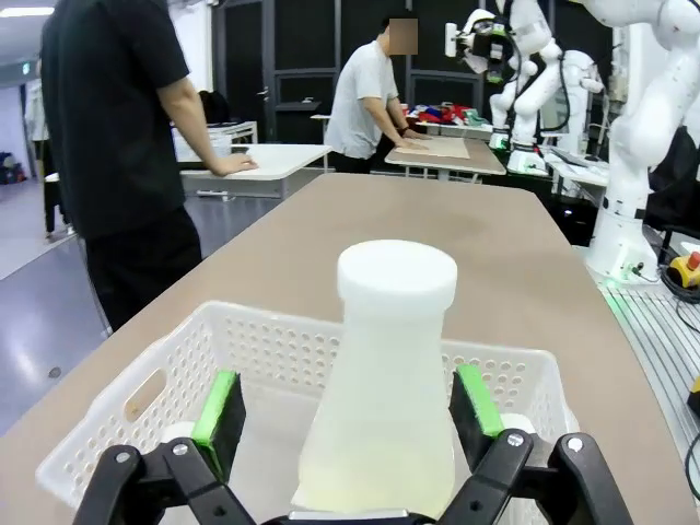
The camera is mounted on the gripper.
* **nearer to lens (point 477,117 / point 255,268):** point 255,268
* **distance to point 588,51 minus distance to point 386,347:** 3.45m
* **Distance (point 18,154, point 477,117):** 7.17m
